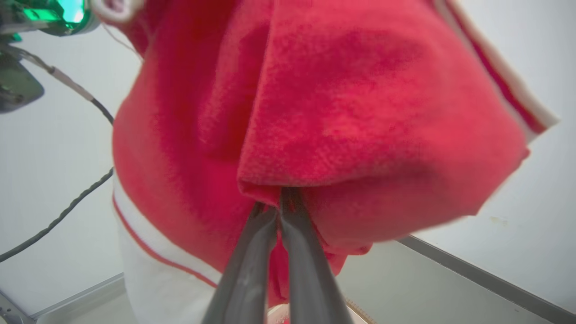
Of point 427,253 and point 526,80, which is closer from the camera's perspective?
point 526,80

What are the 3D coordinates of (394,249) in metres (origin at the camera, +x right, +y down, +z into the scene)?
(0.357, 0.237, 0.740)

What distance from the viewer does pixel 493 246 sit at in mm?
505

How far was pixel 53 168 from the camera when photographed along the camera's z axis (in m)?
0.456

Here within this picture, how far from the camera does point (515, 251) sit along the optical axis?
0.471 meters

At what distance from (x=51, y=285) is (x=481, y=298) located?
1.056 meters

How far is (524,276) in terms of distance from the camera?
1.551ft

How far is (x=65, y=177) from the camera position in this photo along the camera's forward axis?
1.559ft

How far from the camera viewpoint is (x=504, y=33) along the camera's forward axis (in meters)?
0.358

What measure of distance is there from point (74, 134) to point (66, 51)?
0.561ft

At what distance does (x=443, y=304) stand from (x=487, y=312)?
0.094 m

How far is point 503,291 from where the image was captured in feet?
1.707

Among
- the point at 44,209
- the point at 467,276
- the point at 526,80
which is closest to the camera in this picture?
the point at 526,80

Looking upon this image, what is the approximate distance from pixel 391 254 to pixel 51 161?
937mm

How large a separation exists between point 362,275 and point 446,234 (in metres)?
0.258

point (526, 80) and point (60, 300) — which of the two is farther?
point (60, 300)

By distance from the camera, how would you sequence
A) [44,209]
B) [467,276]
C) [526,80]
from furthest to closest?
[467,276], [44,209], [526,80]

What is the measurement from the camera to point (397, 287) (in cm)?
60.9

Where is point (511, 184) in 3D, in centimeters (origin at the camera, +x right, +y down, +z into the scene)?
(45.5, 1.1, 43.5)

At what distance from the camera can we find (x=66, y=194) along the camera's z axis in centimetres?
48.1

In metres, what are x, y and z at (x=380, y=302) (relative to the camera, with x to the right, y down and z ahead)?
(0.241, 0.326, 0.577)

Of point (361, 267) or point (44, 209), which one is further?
point (361, 267)

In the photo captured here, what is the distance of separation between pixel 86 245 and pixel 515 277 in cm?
103.7
